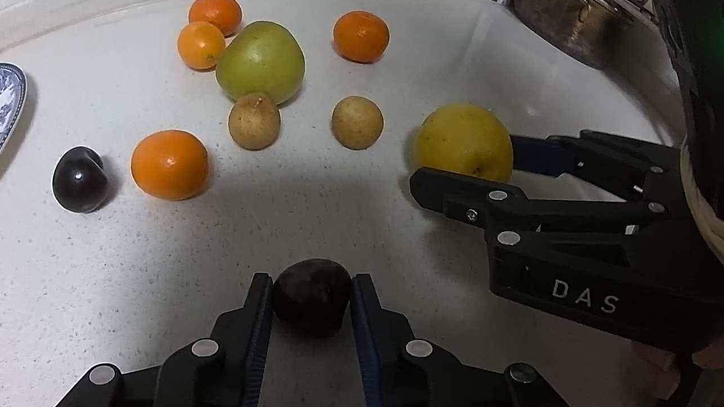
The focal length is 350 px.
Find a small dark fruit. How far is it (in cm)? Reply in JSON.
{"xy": [310, 297], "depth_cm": 10.6}
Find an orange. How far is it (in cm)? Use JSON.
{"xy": [169, 165], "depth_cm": 13.2}
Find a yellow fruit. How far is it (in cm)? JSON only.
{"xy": [461, 139], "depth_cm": 13.7}
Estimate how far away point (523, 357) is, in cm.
11.8
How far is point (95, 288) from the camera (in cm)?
11.8
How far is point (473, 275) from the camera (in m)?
0.142
